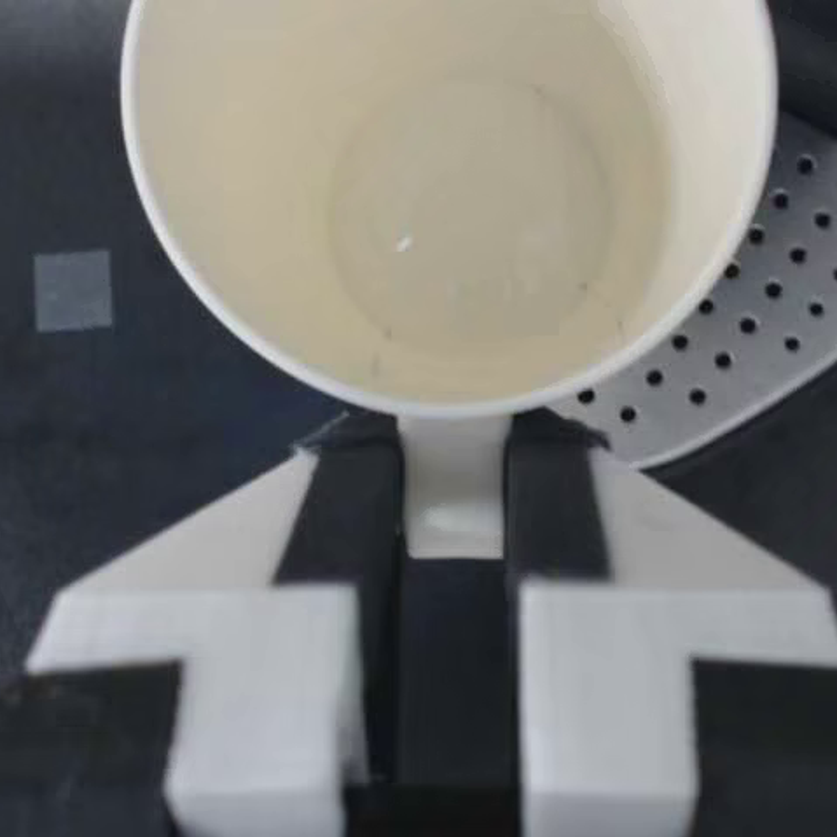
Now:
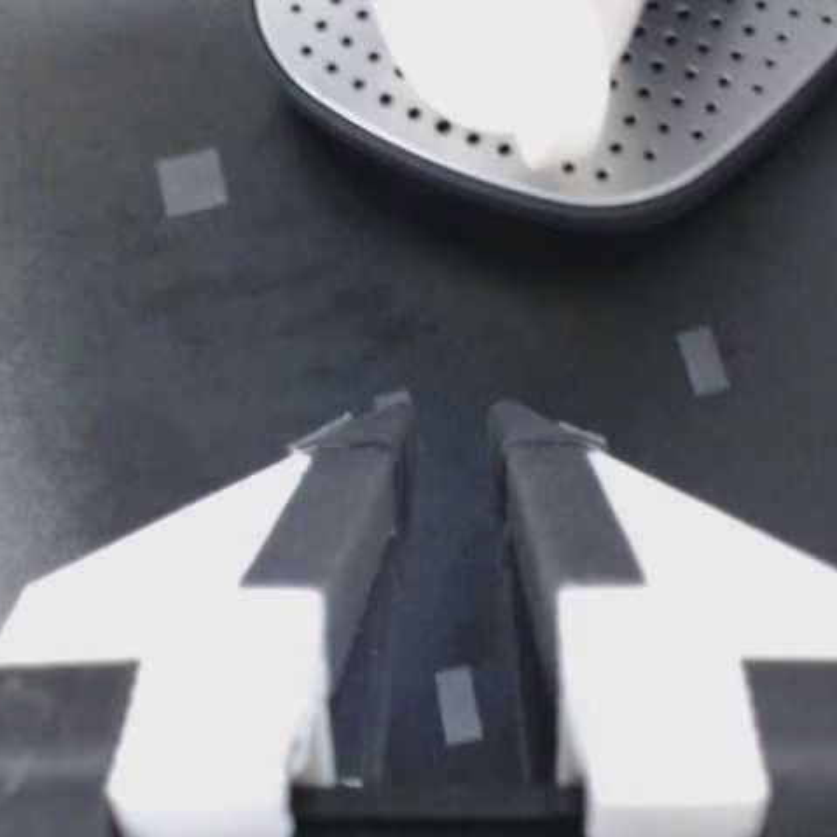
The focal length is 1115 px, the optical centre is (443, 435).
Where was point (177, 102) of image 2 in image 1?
[70, 179]
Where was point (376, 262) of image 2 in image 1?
[280, 442]
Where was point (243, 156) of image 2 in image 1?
[140, 268]
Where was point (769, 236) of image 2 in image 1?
[780, 500]
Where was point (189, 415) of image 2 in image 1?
[27, 595]
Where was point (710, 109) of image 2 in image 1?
[725, 357]
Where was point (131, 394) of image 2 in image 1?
out of view
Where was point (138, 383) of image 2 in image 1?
out of view
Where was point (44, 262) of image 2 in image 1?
out of view
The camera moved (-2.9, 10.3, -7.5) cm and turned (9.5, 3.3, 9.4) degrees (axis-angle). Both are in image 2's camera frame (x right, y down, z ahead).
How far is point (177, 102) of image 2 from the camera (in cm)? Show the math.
Match in image 1: (70, 179)
Lens distortion: small
With the camera's turn undone = (70, 179) rotated by (-9.5, -3.3, -9.4) degrees = (-17, 433)
Shift in y = 433 − 102 = 331 px
Pixels from centre = 433 − 435 = -2 px
Depth = (focal length × move down − pixels from centre × move ahead) / shift = (1115 × 10.3 − (-2) × (-7.5)) / 331 = (11484.5 − 15) / 331 = 11469.5 / 331 = 34.7 cm
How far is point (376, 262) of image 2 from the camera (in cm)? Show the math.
Match in image 1: (280, 442)
Lens distortion: small
With the camera's turn undone = (280, 442) rotated by (-9.5, -3.3, -9.4) degrees = (229, 662)
Shift in y = 662 − 262 = 400 px
Pixels from centre = 662 − 435 = 227 px
Depth = (focal length × move down − pixels from centre × move ahead) / shift = (1115 × 10.3 − 227 × (-7.5)) / 400 = (11484.5 − (-1702.5)) / 400 = 13187 / 400 = 33.0 cm
